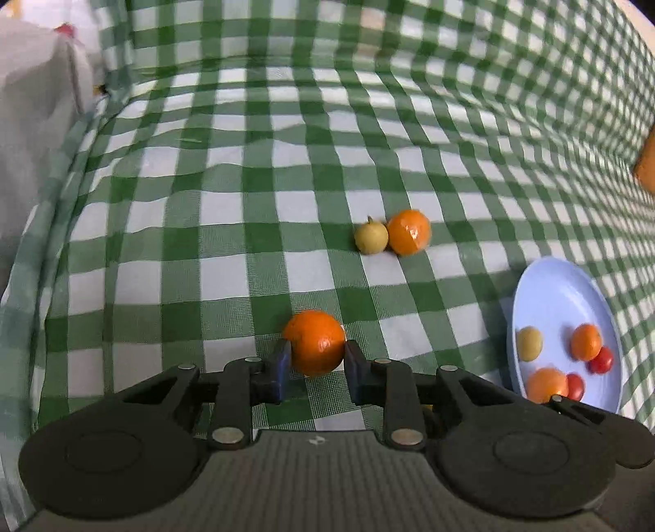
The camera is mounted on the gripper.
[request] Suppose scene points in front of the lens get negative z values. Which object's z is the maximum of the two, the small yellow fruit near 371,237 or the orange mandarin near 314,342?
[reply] the orange mandarin
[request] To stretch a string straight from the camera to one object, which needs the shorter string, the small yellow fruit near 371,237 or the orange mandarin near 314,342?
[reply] the orange mandarin
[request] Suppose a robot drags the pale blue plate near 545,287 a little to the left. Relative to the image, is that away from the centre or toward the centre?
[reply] toward the centre
